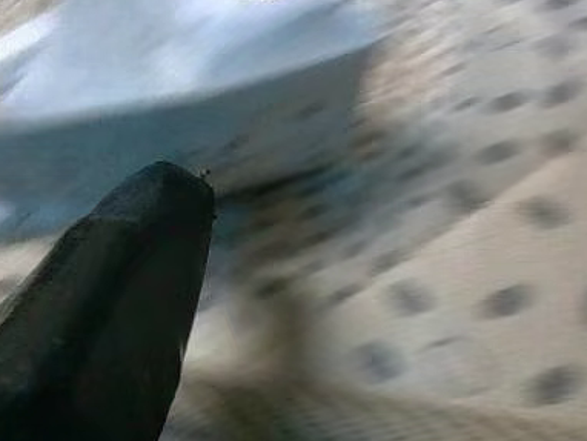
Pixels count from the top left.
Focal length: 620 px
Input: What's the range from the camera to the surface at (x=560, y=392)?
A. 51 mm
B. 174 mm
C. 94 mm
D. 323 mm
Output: C
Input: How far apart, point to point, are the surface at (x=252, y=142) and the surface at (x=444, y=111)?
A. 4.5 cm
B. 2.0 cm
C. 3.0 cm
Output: A
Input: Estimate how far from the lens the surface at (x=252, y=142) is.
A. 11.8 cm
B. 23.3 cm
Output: A
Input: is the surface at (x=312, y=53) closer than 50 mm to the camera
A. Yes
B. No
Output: B
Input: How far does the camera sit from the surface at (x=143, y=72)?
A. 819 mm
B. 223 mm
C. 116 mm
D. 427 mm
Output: C
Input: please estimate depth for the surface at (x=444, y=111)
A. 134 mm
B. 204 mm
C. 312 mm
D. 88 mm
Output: A
